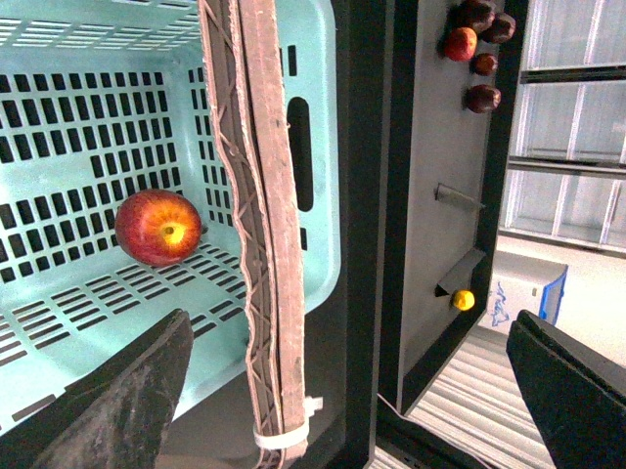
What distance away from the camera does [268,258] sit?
155mm

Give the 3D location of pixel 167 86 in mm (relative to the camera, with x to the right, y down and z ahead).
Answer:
(-154, -163, 414)

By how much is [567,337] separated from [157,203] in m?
0.35

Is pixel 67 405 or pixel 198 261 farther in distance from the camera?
pixel 198 261

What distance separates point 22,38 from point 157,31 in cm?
9.7

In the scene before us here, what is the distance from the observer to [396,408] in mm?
904

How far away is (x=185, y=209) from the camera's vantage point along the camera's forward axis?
0.39m

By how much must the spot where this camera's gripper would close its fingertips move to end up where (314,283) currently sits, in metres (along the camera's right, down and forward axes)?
(-0.008, 0.027, 0.298)

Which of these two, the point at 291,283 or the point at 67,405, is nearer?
the point at 67,405

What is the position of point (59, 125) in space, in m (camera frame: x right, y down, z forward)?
(-0.227, -0.102, 0.346)

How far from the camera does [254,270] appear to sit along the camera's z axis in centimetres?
16.2

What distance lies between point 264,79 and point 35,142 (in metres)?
0.30

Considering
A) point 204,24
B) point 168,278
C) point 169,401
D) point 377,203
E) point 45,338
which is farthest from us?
point 377,203

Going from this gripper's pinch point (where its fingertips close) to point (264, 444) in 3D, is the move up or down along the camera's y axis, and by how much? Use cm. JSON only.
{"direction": "down", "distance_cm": 8.4}

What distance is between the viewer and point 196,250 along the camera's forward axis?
17.62 inches

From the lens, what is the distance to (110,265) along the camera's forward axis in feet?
1.31

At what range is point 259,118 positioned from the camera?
0.14 meters

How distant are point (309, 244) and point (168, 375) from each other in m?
0.32

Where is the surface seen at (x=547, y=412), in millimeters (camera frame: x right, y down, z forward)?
(52, 39, 86)

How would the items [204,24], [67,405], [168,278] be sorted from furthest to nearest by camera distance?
1. [168,278]
2. [204,24]
3. [67,405]

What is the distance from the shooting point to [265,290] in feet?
0.54

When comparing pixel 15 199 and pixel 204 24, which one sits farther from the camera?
pixel 15 199

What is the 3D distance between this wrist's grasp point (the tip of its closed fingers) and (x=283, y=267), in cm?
6.2

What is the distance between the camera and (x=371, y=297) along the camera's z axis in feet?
2.52

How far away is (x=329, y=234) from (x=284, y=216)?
239 mm

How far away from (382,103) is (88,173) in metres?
0.46

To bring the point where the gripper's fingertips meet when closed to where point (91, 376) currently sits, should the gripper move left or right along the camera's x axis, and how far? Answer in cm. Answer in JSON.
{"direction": "left", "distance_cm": 5.0}
